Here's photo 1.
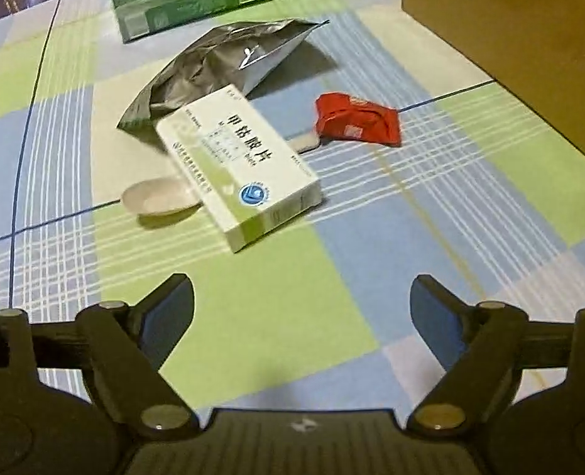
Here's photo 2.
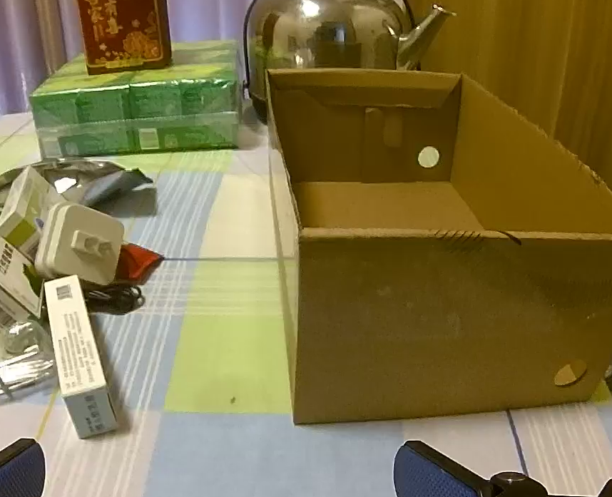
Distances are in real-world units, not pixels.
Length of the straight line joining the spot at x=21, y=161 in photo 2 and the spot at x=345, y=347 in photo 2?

Approximately 57.3 centimeters.

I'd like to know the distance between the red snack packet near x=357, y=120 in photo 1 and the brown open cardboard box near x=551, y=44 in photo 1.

About 16.8 centimeters, straight-line.

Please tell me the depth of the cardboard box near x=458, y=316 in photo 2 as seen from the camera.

Estimated at 27.5 centimeters.

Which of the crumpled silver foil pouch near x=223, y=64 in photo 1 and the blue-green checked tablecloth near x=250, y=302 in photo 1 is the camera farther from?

I'd go with the crumpled silver foil pouch.

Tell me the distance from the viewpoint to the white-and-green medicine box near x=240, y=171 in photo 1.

Its depth is about 30.7 centimeters.

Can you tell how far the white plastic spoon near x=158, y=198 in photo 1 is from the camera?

Its depth is about 32.4 centimeters.

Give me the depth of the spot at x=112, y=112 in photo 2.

Looks like 62.2 centimeters.

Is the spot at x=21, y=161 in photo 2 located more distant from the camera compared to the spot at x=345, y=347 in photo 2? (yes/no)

Yes.

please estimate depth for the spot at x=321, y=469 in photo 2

Around 28.5 centimeters.

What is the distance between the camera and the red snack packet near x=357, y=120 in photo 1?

34.5 centimeters.

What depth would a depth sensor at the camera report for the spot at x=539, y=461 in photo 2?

29.1 centimeters or so.

